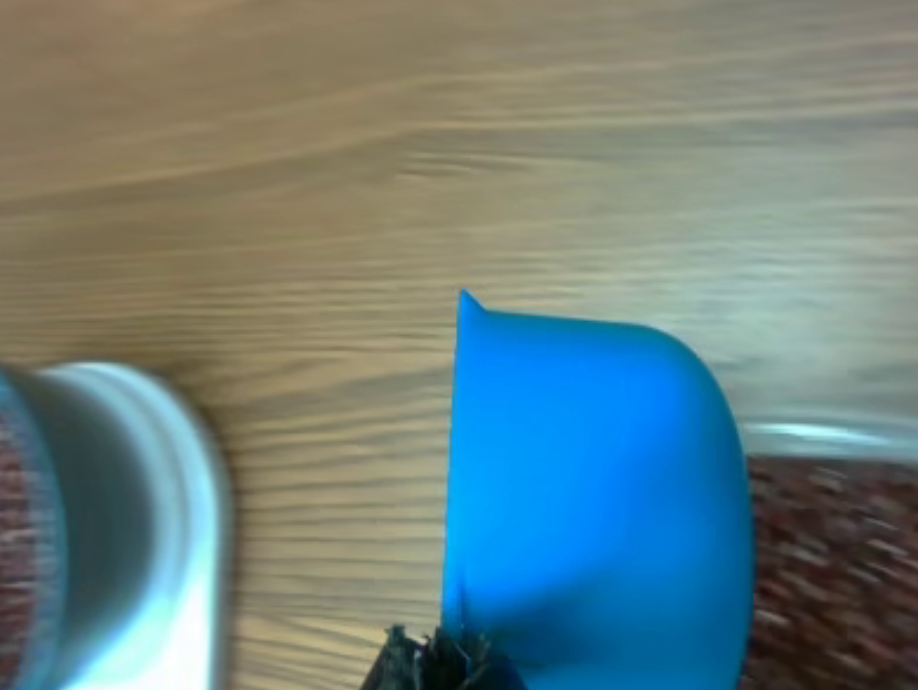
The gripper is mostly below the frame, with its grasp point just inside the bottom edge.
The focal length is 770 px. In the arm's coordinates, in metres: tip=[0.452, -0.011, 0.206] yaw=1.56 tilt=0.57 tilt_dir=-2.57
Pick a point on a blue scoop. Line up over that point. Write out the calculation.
Blue scoop: pixel (599, 526)
Where the gripper would land: (648, 513)
Error right in the picture ≈ 0.014 m, ignoring height (the point only appears left of the landing spot because of the viewpoint)
Error up in the picture ≈ 0.018 m
Picture right, in the arm's axes = (cos(yaw), sin(yaw)) = (cos(1.56), sin(1.56)) = (0.011, 1.000)
Picture up, in the arm's axes = (-sin(yaw), cos(yaw)) = (-1.000, 0.011)
Move = error right · picture right + error up · picture up = 0.014 · (0.011, 1.000) + 0.018 · (-1.000, 0.011) = (-0.018, 0.014) m
New position = tip + move = (0.452, -0.011) + (-0.018, 0.014) = (0.434, 0.003) m
Length of the move = √((-0.018)² + 0.014²) = 0.023 m
Lined up before moving (within 0.02 m)? 0.023 ≥ 0.02, so no
